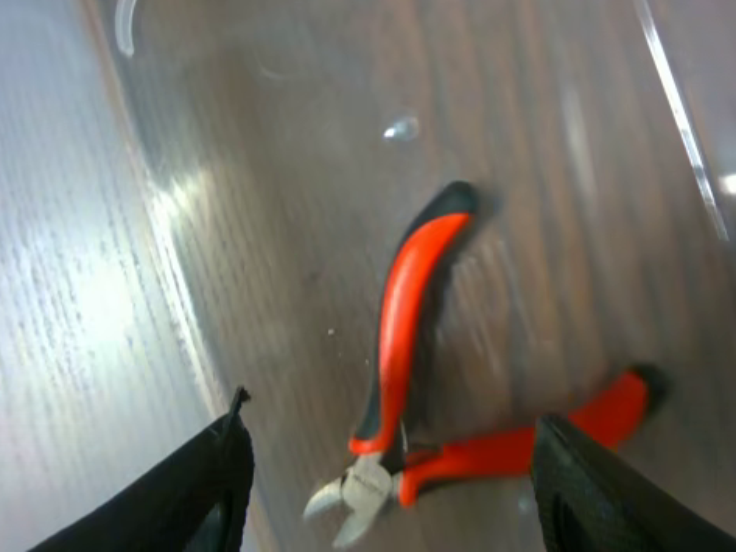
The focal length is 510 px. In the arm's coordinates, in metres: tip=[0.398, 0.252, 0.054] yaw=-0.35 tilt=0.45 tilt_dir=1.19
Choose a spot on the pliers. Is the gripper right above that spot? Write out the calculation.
Pliers: at (388, 475)
Spot straight below the gripper: (386, 393)
Gap right in the image ~ 0.001 m
Gap up in the image ~ -0.025 m
Image right, in the arm's axes = (cos(yaw), sin(yaw)) = (cos(-0.35), sin(-0.35)) = (0.939, -0.343)
Image up, in the arm's axes = (-sin(yaw), cos(yaw)) = (0.343, 0.939)
Move = gap right * image right + gap up * image up = 0.001 * (0.939, -0.343) + (-0.025) * (0.343, 0.939) = (-0.008, -0.024) m
Target = tip + move = (0.398, 0.252) + (-0.008, -0.024) = (0.390, 0.228) m
Distance to move = sqrt((-0.008)**2 + (-0.024)**2) = 0.025 m
Lined up (within 0.02 m)? 0.025 >= 0.02, so no
